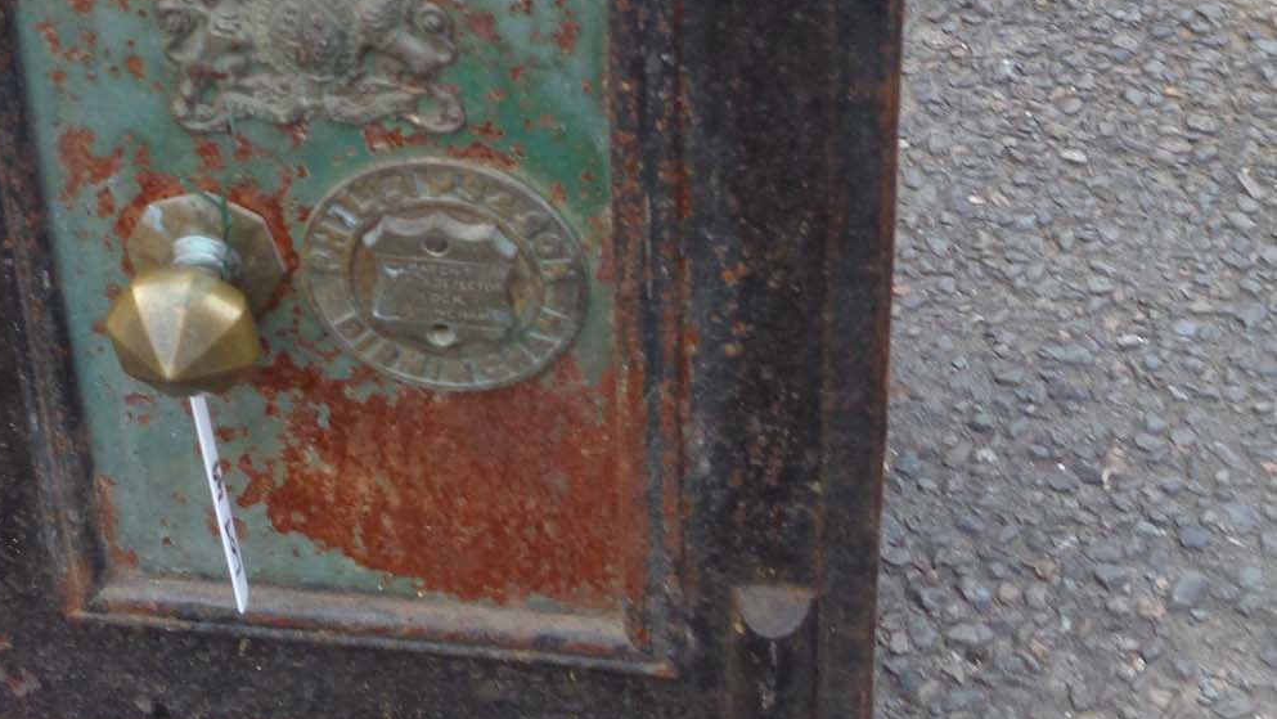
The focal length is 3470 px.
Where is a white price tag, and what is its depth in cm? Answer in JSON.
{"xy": [220, 500], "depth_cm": 111.7}
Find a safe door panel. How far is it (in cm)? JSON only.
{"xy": [373, 179], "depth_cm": 105.4}
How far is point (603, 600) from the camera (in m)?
1.121
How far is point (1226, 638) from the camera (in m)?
1.232
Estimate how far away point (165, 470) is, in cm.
113.3
